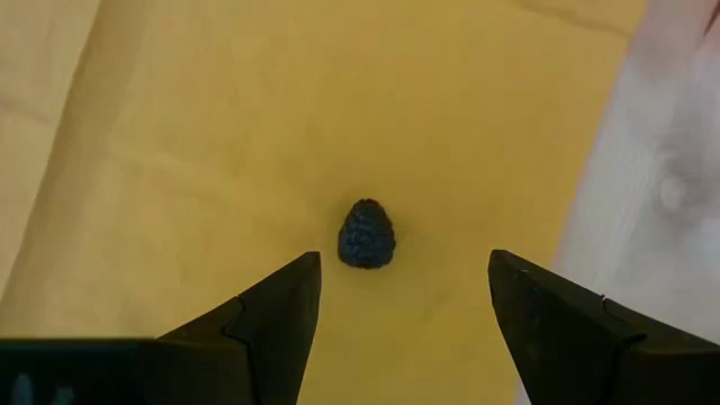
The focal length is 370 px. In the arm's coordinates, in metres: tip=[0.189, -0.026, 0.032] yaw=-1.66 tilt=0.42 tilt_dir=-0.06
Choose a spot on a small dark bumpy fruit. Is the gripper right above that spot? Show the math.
Small dark bumpy fruit: at (366, 243)
Where the gripper would land: (390, 260)
Offset right in the image ≈ -0.010 m
Offset up in the image ≈ 0.007 m
Image right, in the arm's axes = (cos(yaw), sin(yaw)) = (cos(-1.66), sin(-1.66)) = (-0.089, -0.996)
Image up, in the arm's axes = (-sin(yaw), cos(yaw)) = (0.996, -0.089)
Move = offset right × image right + offset up × image up = -0.010 × (-0.089, -0.996) + 0.007 × (0.996, -0.089) = (0.008, 0.009) m
Goal = tip + move = (0.189, -0.026) + (0.008, 0.009) = (0.197, -0.017) m
Distance to move = √(0.008² + 0.009²) = 0.012 m
Lined up (within 0.02 m)? 0.012 < 0.02, so yes
